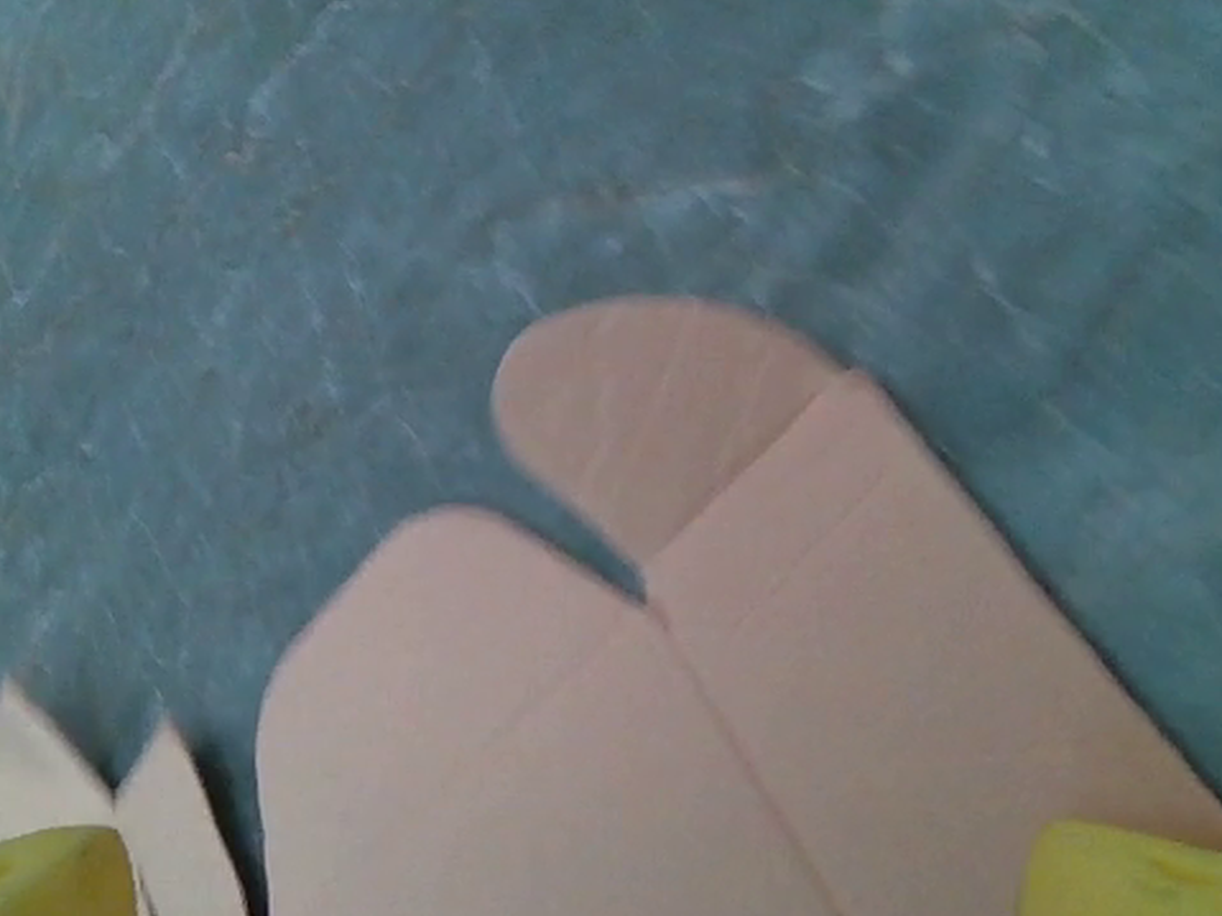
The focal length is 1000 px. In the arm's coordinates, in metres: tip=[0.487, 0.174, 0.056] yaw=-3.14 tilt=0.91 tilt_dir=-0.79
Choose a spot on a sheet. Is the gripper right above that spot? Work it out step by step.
Sheet: pixel (766, 784)
Going straight down, the gripper lands at: (765, 819)
Gap right in the image: about 0.000 m
Gap up in the image: about 0.004 m
Image right, in the arm's axes = (cos(yaw), sin(yaw)) = (cos(-3.14), sin(-3.14)) = (-1.000, -0.002)
Image up, in the arm's axes = (-sin(yaw), cos(yaw)) = (0.002, -1.000)
Move = gap right * image right + gap up * image up = 0.000 * (-1.000, -0.002) + 0.004 * (0.002, -1.000) = (0.000, -0.004) m
Goal = tip + move = (0.487, 0.174) + (0.000, -0.004) = (0.487, 0.170) m
Distance to move = sqrt(0.000^2 + (-0.004)^2) = 0.004 m
Lined up (within 0.02 m)? 0.004 < 0.02, so yes
